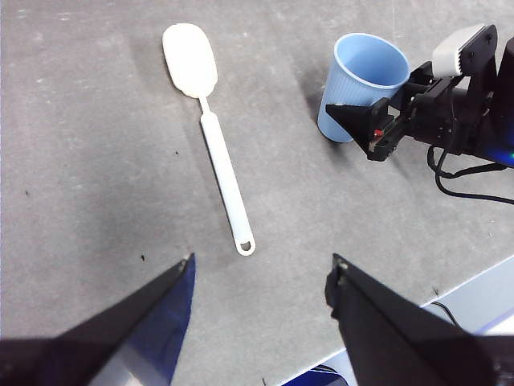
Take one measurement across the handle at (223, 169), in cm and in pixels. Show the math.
Physical size: about 16.9 cm
Edges: (207, 111), (248, 255)
Size in pixels = sqrt((248 - 207)^2 + (255 - 111)^2) = 150 px
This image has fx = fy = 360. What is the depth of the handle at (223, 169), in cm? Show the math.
Distance from the camera = focal length * physical size / size in pixels = 360 * 16.9 / 150 = 40.6 cm
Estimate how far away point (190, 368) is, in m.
0.316
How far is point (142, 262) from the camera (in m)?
0.343
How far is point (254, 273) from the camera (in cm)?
36.7
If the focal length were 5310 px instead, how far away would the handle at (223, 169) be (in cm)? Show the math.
Distance from the camera = focal length * physical size / size in pixels = 5310 * 16.9 / 150 = 598.3 cm
